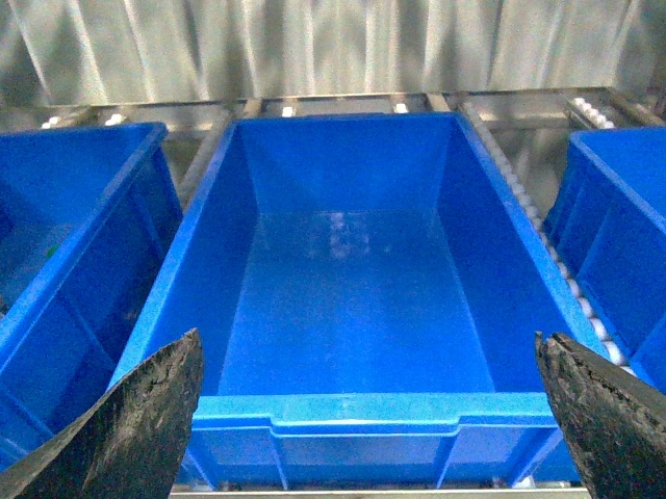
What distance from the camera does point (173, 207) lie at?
651mm

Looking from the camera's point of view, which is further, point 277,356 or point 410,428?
point 277,356

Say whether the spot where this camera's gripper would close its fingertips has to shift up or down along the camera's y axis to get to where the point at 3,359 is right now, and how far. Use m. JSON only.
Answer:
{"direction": "down", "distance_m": 0.059}

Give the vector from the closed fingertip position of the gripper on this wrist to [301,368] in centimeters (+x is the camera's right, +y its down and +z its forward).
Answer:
(-4.7, 11.6, 40.2)

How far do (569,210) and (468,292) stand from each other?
0.646ft

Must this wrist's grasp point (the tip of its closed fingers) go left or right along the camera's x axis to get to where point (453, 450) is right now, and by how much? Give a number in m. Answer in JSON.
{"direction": "right", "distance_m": 0.084}

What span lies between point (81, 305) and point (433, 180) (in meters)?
0.547

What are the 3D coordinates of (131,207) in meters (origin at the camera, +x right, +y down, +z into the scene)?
(-0.262, -0.062, 0.536)

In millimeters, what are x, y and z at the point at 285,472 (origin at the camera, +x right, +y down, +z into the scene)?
(-41, 190, 358)

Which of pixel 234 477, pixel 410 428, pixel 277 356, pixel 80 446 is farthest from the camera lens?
pixel 277 356

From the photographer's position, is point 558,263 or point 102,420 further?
point 558,263

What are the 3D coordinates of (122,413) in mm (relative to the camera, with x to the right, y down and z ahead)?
(-38, 28, 74)

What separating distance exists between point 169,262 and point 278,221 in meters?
0.343

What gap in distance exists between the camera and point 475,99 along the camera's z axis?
99.7cm

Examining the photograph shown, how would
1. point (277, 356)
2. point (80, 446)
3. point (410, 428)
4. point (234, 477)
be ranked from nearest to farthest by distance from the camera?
1. point (80, 446)
2. point (410, 428)
3. point (234, 477)
4. point (277, 356)

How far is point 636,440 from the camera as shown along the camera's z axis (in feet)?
0.233

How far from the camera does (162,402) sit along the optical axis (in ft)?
0.269

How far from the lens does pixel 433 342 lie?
0.520 metres

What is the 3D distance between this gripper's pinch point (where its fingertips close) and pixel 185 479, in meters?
0.369

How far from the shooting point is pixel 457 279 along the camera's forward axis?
605mm

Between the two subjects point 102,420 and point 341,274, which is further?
point 341,274

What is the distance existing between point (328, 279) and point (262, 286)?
97 mm

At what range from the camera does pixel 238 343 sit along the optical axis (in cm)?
53.0

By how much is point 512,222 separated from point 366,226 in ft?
1.021

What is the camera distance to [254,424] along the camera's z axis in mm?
281

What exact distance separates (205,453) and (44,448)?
1.013 ft

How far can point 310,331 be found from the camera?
54.6cm
